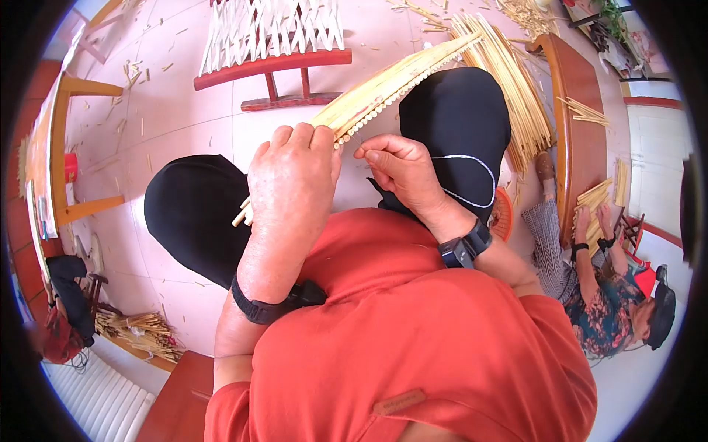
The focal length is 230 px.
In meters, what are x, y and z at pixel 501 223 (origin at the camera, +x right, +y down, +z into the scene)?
(0.539, 0.043, 0.697)

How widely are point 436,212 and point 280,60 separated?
36.2cm

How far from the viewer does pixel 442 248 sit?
0.256 metres

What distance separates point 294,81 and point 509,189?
848mm

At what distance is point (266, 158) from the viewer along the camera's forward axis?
180mm

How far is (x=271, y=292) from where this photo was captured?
0.199 meters

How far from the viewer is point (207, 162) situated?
30.3 cm

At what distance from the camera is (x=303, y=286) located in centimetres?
24.9

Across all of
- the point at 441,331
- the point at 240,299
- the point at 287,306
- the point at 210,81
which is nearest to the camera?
the point at 441,331

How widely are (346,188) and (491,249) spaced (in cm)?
48.6

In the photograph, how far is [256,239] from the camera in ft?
0.633

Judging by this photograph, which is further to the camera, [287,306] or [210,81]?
[210,81]

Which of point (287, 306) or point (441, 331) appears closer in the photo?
point (441, 331)

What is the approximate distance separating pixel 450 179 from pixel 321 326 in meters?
0.242

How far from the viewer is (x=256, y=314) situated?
20.3cm

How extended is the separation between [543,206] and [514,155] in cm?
25.0

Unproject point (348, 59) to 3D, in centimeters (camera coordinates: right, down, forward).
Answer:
(-0.9, -26.9, 33.7)

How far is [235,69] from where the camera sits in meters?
0.319

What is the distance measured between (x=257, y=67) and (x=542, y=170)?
0.995 metres

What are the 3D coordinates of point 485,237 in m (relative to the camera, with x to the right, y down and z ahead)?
(0.176, 0.035, 0.265)

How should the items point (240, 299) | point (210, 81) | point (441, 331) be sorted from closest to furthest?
point (441, 331)
point (240, 299)
point (210, 81)

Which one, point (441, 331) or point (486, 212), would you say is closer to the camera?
point (441, 331)

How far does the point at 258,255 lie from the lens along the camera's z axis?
19.0 centimetres
